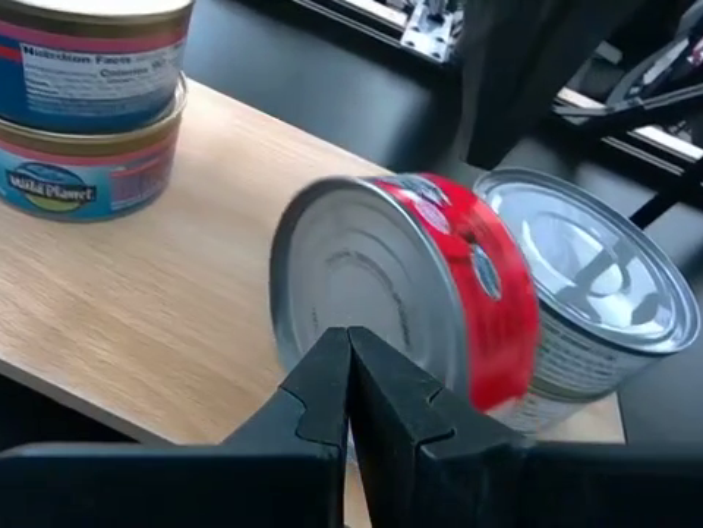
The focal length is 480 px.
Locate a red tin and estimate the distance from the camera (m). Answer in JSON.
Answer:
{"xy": [466, 279], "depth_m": 0.107}

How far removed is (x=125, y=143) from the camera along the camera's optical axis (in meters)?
0.154

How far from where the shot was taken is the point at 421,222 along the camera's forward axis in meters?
0.111

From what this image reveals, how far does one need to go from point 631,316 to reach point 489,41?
0.094 metres

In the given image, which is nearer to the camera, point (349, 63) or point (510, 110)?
point (510, 110)

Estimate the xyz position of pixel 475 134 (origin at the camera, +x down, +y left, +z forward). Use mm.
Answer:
(-37, -35, 140)

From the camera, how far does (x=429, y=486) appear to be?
0.181ft

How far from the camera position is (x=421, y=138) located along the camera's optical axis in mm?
432

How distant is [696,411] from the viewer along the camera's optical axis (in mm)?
317

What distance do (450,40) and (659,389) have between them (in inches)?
17.55

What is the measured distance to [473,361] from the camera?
103mm

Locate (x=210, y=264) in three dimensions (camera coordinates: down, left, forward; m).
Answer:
(0.000, 0.058, 0.189)

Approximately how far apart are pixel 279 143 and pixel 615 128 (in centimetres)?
43.3

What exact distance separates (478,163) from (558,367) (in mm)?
65

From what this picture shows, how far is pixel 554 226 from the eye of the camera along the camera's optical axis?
0.571 feet

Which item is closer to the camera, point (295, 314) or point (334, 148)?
point (295, 314)

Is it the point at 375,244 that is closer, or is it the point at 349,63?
the point at 375,244

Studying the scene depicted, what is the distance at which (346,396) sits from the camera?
0.073 meters
